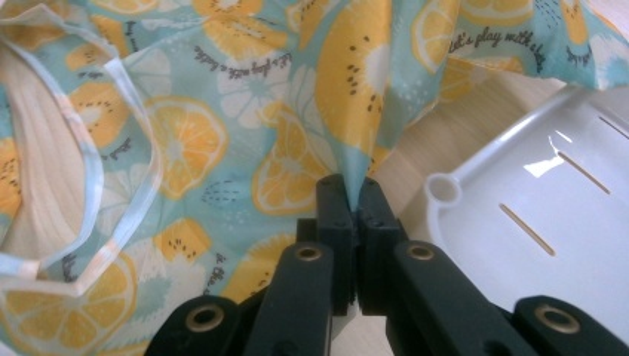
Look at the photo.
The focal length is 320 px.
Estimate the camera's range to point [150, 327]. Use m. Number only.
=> 0.130
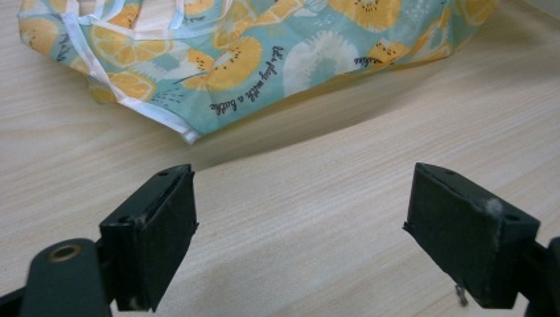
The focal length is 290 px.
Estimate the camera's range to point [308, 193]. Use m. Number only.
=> 0.154
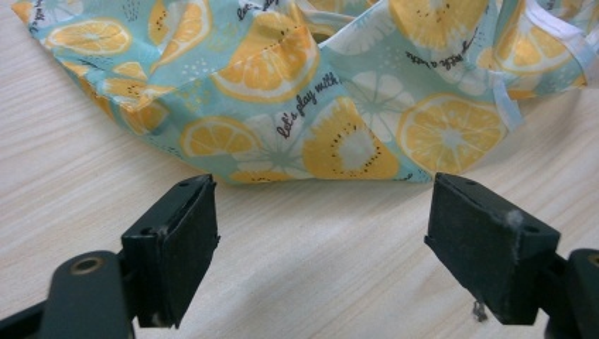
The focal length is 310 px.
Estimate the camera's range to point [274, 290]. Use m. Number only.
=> 0.133
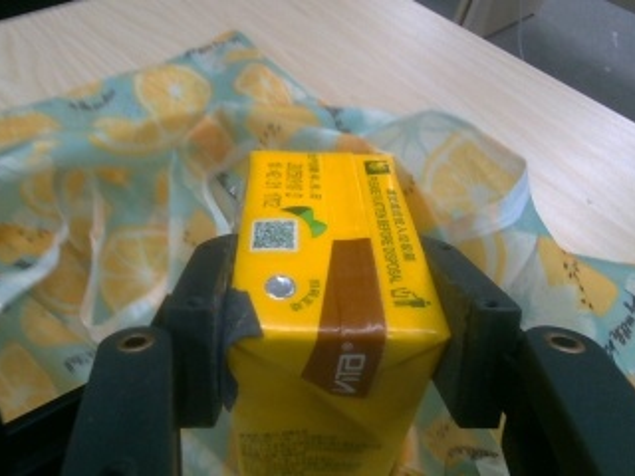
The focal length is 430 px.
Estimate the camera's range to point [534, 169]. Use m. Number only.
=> 0.313
